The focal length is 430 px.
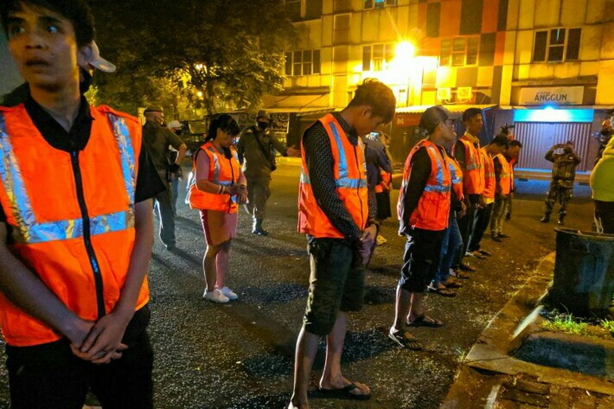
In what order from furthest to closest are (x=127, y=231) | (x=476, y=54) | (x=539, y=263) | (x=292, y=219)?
(x=476, y=54), (x=292, y=219), (x=539, y=263), (x=127, y=231)

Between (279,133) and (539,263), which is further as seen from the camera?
(279,133)

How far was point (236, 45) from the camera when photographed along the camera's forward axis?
22406 millimetres

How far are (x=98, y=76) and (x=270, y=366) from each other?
2215 centimetres

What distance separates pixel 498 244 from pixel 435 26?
21676 millimetres

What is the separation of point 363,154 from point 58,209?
200 centimetres

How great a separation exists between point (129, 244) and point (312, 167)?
1.29 meters

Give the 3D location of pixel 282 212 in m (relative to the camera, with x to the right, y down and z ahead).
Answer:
(-0.58, 0.20, 10.16)

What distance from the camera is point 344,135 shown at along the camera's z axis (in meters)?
2.71

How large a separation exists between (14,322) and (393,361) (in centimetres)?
289

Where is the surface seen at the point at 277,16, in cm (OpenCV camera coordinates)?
(-160, -1020, 2348)

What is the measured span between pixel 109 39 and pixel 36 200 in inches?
900

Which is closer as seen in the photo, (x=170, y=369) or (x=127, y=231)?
(x=127, y=231)

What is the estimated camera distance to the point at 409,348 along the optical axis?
3.80m

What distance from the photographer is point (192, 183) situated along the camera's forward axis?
15.9ft

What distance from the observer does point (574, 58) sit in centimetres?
2264

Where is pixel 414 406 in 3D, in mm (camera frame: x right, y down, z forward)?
(743, 1392, 2984)

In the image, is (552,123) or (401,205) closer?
(401,205)

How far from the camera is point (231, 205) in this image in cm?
460

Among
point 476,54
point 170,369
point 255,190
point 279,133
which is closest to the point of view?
point 170,369

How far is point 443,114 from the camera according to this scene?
4070 mm

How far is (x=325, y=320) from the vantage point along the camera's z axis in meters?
2.70

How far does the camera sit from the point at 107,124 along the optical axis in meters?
1.60
